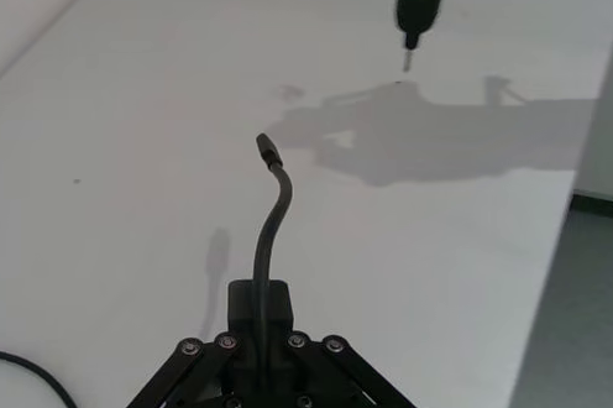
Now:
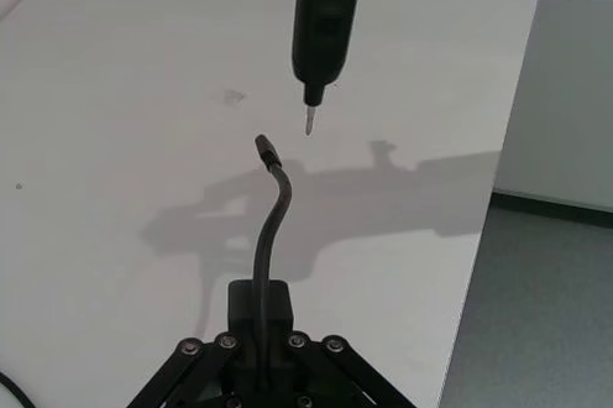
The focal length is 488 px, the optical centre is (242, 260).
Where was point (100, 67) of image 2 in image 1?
[156, 60]
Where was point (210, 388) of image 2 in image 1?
on the gripper
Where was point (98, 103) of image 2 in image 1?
[151, 97]
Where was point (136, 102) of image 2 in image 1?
[189, 96]
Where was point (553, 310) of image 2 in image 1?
out of view
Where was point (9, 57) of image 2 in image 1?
[67, 51]
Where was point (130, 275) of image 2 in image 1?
[173, 277]
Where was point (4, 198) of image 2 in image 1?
[54, 193]
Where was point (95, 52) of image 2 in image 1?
[152, 45]
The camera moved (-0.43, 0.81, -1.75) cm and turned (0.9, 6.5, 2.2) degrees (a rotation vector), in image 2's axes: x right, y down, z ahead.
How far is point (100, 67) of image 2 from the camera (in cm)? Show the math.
Same point in image 1: (156, 60)
Lens distortion: small
Without the rotation = (156, 60) rotated by (-0.9, -6.5, -2.2) degrees = (91, 68)
Shift in x = 91 - 100 = -9 px, too small to triangulate
Depth ~ 49.6 cm
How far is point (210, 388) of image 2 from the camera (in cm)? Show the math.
Same point in image 1: it moves with the camera, so can't triangulate
Depth ~ 13.8 cm
